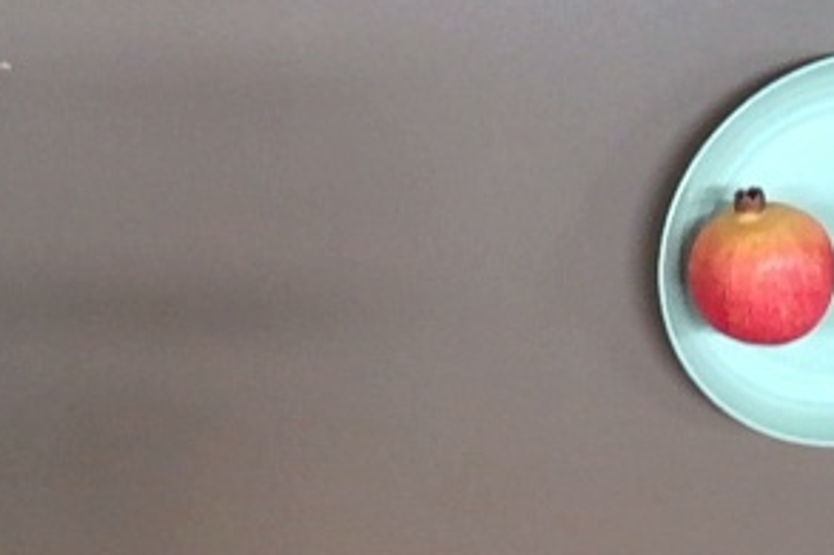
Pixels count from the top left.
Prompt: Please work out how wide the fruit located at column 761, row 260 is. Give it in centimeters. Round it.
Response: To fit around the fruit located at column 761, row 260, the fingers should spread 8 cm.

